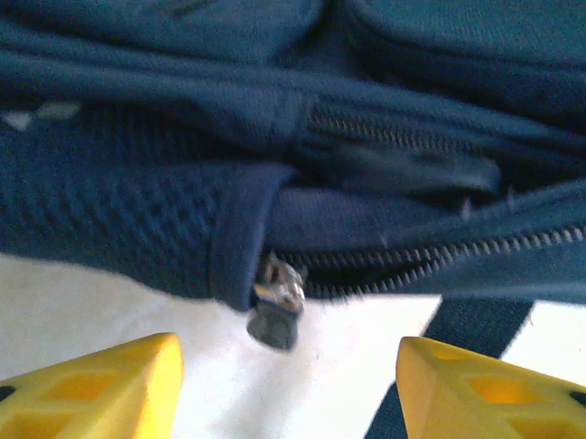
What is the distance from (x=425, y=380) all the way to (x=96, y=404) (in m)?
0.06

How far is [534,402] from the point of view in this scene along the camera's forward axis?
0.06m

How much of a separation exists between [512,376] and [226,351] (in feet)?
0.44

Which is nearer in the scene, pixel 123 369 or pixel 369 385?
pixel 123 369

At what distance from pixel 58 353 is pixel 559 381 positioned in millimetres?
171

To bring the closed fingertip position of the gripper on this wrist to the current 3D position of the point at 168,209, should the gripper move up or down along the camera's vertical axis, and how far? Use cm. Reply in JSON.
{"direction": "up", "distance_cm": 3.7}

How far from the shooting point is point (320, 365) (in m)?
0.19

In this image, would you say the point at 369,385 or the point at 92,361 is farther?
the point at 369,385

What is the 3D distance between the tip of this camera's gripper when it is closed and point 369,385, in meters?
0.13

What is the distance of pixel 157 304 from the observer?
0.17m

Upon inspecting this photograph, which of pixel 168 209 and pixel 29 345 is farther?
pixel 29 345

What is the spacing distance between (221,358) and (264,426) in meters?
0.04

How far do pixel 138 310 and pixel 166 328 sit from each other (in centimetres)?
1.5

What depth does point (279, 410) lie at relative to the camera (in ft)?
0.58

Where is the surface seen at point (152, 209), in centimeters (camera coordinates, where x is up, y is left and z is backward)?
(0.3, 3.1, -8.3)

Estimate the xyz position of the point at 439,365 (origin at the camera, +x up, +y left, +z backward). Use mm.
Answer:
(-29, -31, -74)

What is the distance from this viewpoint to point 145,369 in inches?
2.84

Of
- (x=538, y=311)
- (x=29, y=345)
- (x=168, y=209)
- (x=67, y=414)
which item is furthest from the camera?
(x=538, y=311)

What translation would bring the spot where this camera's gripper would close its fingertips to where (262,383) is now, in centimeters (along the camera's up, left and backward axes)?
(-4.6, 1.3, -8.4)

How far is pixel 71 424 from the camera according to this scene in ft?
0.18

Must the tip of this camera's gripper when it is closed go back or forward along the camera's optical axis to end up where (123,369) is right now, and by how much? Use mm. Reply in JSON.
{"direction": "back", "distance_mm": 22}

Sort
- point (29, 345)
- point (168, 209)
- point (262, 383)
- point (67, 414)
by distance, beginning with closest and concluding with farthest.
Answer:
point (67, 414) → point (168, 209) → point (29, 345) → point (262, 383)

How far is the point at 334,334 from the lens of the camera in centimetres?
20.2

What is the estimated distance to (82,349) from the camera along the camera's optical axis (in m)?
0.15

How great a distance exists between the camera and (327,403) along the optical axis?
18.7cm

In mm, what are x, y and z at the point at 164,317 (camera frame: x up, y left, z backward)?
(-45, 58, -170)

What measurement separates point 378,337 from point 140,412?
16.8 centimetres
